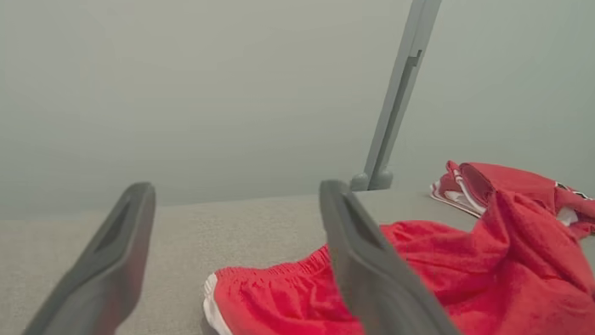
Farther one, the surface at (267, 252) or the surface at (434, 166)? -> surface at (434, 166)
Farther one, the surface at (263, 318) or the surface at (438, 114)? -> surface at (438, 114)
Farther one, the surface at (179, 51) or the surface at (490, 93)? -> surface at (490, 93)
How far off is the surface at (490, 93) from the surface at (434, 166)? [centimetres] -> 20.1
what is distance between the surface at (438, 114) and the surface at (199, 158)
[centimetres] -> 52.9
